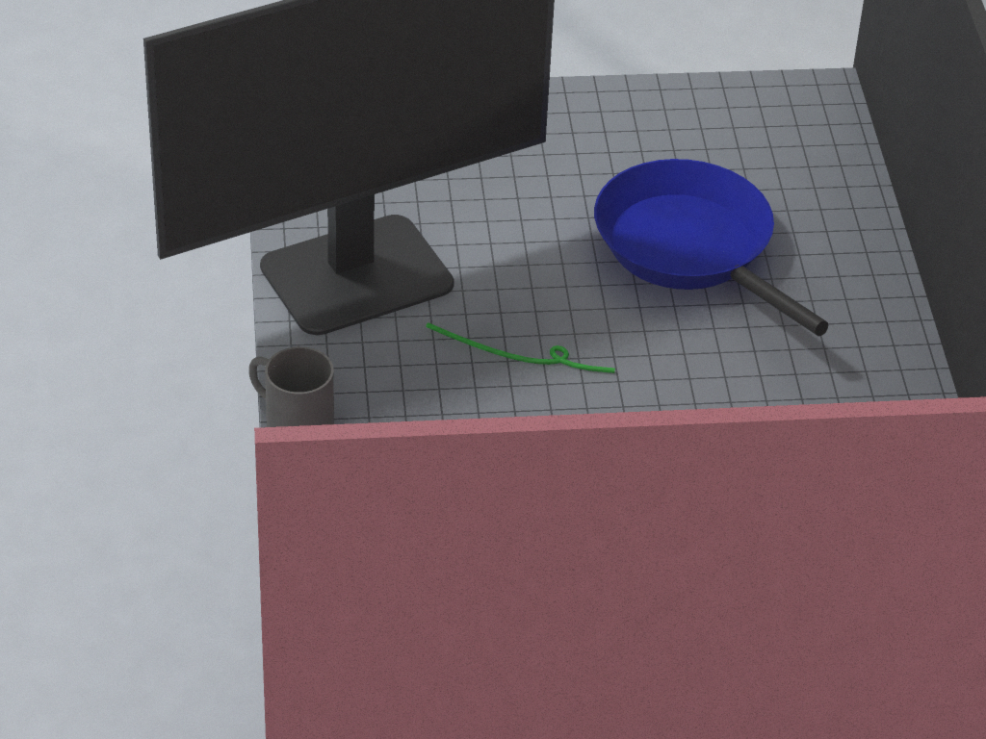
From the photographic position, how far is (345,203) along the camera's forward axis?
348.2 centimetres

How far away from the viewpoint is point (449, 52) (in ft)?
11.104

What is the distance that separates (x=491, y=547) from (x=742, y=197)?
1.119m

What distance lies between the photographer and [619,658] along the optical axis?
2.827 m

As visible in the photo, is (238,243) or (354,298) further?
(238,243)

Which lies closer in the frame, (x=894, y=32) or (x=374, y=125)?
(x=374, y=125)

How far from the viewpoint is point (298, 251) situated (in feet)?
11.769

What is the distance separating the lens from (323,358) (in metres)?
3.324

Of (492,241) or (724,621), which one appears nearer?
(724,621)

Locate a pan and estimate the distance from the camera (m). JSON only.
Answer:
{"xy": [691, 229], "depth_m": 3.657}

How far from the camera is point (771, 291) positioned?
349.3cm

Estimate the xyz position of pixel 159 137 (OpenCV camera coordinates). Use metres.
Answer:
(-0.399, -0.278, 3.247)

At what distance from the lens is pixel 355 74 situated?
3.333m

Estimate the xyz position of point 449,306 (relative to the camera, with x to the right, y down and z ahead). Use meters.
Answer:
(-0.057, -0.082, 3.535)

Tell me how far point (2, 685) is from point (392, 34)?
1295mm

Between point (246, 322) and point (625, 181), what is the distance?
1147 mm

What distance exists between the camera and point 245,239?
4.795m
